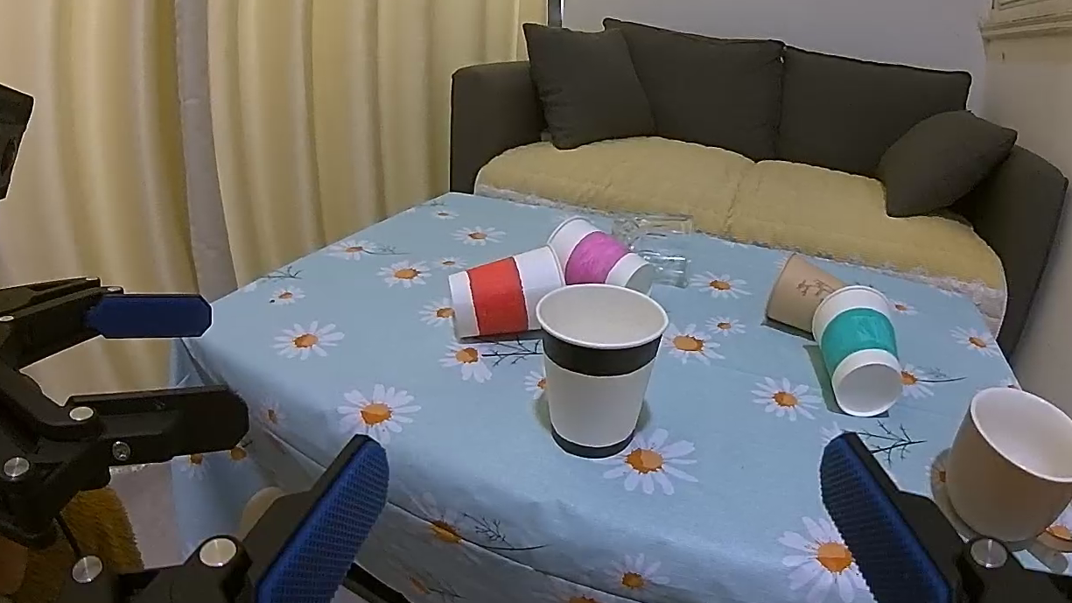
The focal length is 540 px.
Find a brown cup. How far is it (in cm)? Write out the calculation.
Position in the image: (798, 290)
Edges: (783, 323), (818, 267)
Size in pixels = √((818 − 783)² + (323 − 267)²) = 66 px
Physical size ≈ 6.1 cm
Depth = focal length × physical size / size in pixels = 540 × 6.1 / 66 = 49.9 cm
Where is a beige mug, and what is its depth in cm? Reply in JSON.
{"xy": [1022, 496], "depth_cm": 22.0}
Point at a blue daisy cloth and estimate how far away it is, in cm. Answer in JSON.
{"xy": [682, 575], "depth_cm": 26.4}
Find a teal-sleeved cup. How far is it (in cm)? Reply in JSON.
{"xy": [851, 326], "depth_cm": 38.6}
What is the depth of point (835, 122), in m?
1.299
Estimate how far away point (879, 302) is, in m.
0.405
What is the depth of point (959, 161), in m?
0.911
